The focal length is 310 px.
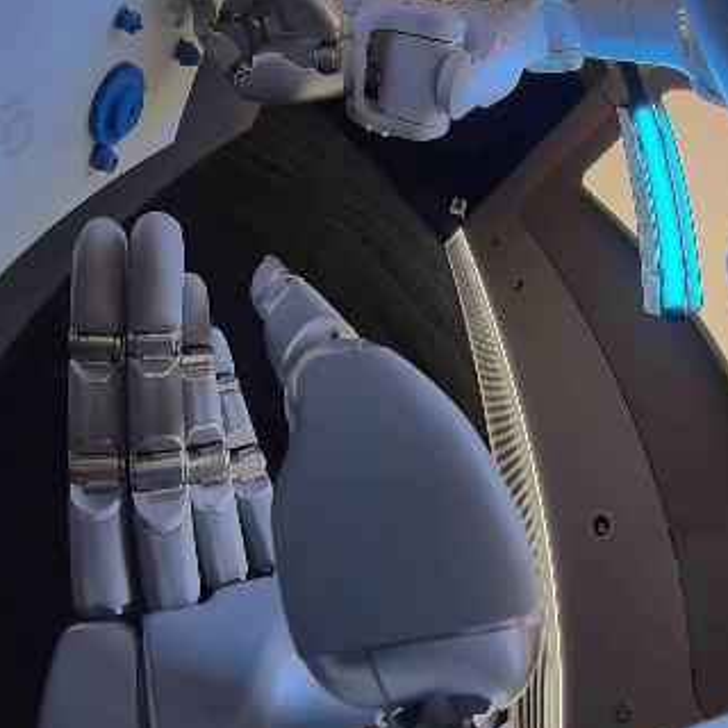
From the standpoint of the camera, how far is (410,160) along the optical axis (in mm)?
2658

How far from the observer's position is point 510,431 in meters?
1.55

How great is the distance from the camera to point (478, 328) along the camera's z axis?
6.904 feet

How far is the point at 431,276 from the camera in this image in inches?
83.41

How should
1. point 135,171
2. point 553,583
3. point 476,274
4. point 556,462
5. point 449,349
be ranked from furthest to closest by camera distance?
point 476,274, point 449,349, point 556,462, point 553,583, point 135,171

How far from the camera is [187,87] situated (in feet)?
0.89

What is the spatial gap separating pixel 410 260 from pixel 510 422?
0.98 meters

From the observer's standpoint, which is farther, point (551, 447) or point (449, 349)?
point (449, 349)

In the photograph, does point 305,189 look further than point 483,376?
No

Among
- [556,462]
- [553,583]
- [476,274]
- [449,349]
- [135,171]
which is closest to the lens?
[135,171]

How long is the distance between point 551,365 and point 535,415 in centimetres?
25.0

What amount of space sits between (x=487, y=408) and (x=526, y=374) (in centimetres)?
27.5

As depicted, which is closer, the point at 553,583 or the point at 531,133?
the point at 553,583

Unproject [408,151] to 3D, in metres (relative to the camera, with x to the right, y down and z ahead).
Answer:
(0.457, -1.548, 2.608)

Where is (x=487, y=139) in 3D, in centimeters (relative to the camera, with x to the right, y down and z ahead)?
(120.1, -163.9, 252.4)

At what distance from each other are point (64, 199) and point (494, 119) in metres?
3.15

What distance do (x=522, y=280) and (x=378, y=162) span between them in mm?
1521

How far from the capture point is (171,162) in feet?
1.19

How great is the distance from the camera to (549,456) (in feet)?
4.45

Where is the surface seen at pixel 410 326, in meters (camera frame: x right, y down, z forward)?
(0.225, -0.144, 1.481)

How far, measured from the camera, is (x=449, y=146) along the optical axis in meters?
2.59

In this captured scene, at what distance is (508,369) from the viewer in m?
1.78

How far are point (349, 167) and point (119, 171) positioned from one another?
6.833 feet
